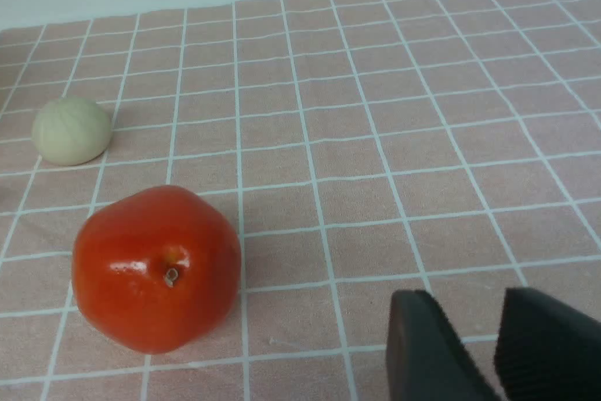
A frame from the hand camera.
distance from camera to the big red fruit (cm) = 22.0
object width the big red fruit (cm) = 7.8
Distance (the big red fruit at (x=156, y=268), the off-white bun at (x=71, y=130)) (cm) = 18.1
